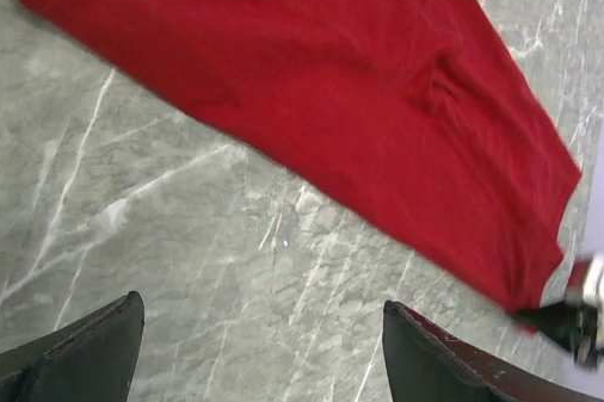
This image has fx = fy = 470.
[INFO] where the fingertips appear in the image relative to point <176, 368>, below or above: above
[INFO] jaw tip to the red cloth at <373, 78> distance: 0.254 metres
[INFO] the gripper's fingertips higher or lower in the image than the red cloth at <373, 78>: lower
